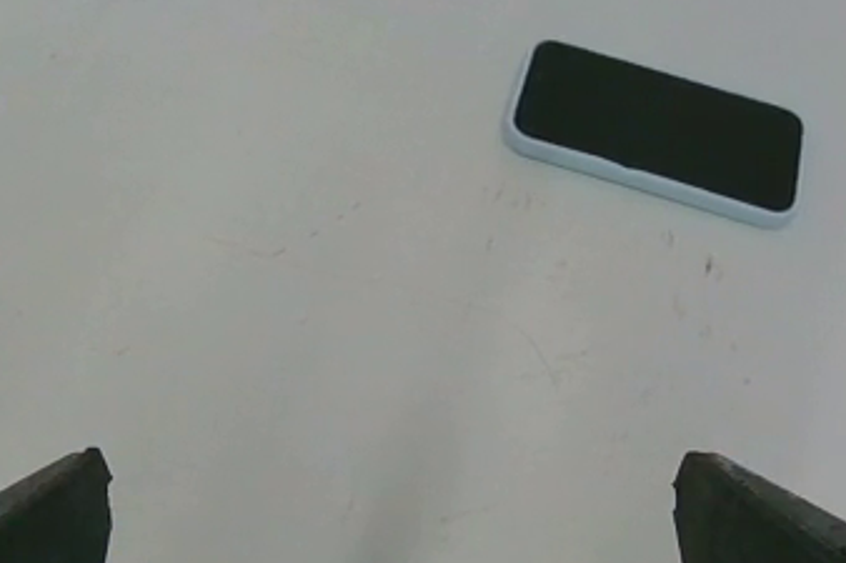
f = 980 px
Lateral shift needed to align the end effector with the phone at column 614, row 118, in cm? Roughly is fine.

Right 11cm.

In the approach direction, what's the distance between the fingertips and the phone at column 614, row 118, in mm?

Approximately 323mm.

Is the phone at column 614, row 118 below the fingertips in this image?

No.

